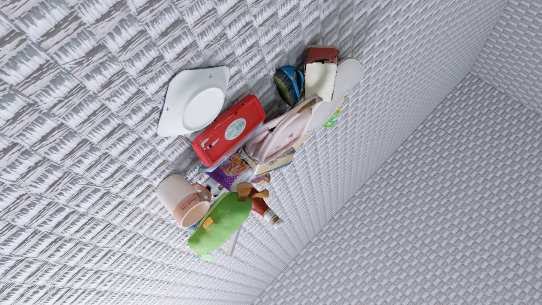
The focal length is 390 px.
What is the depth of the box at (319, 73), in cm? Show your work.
Edges: (331, 46), (324, 102)
Physical span across the view ≈ 14.9 cm
Span in pixels = √((331 - 324)² + (102 - 46)²) = 56 px
Depth = focal length · physical span / span in pixels = 390 · 14.9 / 56 = 103.8 cm
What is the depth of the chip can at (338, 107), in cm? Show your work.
Edges: (346, 58), (328, 126)
Physical span across the view ≈ 23.0 cm
Span in pixels = √((346 - 328)² + (126 - 58)²) = 70 px
Depth = focal length · physical span / span in pixels = 390 · 23.0 / 70 = 128.1 cm
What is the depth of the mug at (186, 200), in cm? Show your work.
Edges: (167, 176), (202, 217)
Physical span across the view ≈ 13.0 cm
Span in pixels = √((202 - 167)² + (217 - 176)²) = 54 px
Depth = focal length · physical span / span in pixels = 390 · 13.0 / 54 = 93.9 cm
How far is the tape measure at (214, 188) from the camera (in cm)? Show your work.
Edges: (207, 179), (220, 194)
Physical span across the view ≈ 5.3 cm
Span in pixels = √((220 - 207)² + (194 - 179)²) = 20 px
Depth = focal length · physical span / span in pixels = 390 · 5.3 / 20 = 103.3 cm
